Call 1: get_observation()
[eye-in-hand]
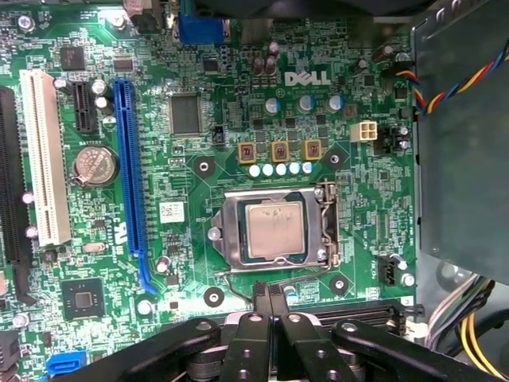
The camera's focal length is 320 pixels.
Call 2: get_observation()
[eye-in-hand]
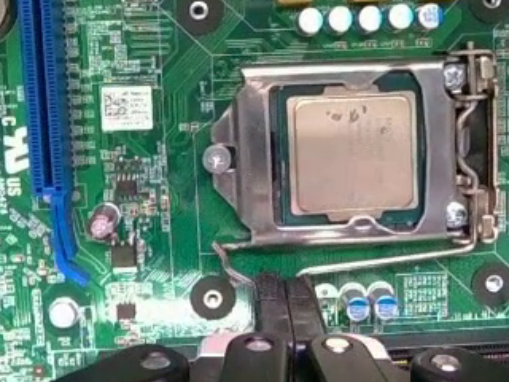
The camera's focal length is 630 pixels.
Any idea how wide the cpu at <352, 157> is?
0.032 metres

